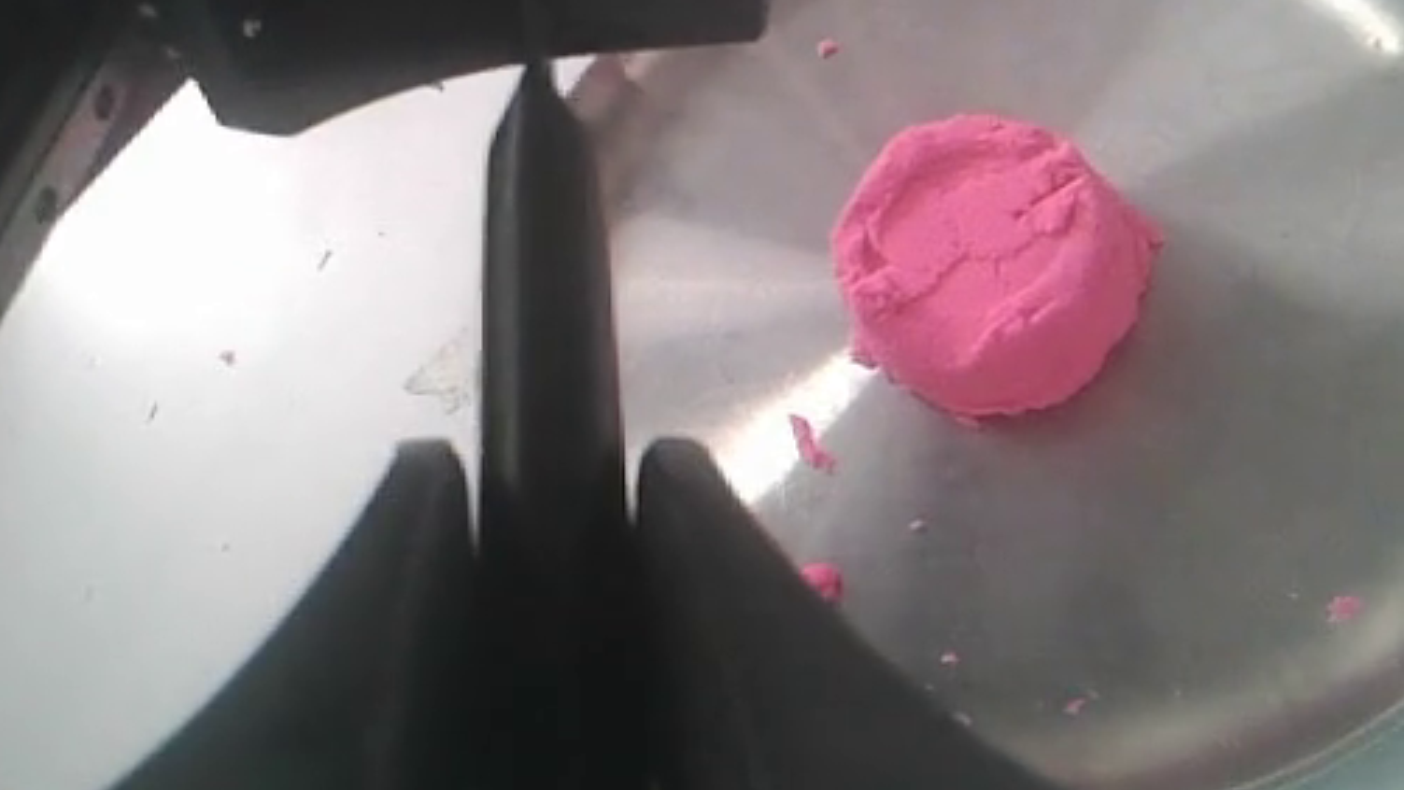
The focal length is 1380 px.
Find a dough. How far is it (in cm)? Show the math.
Pixel: (996, 267)
Endpoints: (858, 189), (1119, 341)
Size in pixels = sqrt((1119 - 858)^2 + (341 - 189)^2) = 302 px
Real size: about 6.7 cm
Distance = focal length * real size / size in pixels = 1380 * 6.7 / 302 = 30.6 cm
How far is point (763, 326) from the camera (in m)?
0.367
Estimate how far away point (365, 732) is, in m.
0.073
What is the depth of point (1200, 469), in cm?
30.2
